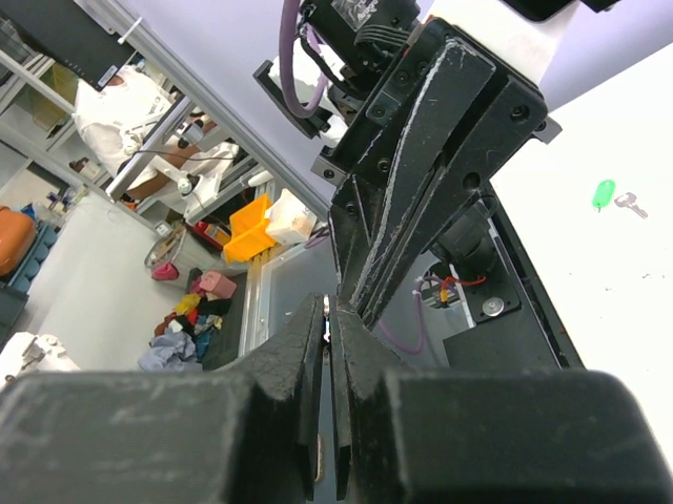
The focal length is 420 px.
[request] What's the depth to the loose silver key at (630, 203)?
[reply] about 0.553 m
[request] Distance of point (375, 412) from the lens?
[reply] about 0.043 m
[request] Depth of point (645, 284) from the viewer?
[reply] about 0.488 m
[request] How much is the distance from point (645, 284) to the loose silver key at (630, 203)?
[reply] about 0.126 m
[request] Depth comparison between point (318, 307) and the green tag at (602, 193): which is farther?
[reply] the green tag at (602, 193)
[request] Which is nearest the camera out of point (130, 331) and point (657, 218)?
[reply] point (657, 218)
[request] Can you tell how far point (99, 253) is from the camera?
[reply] about 2.498 m
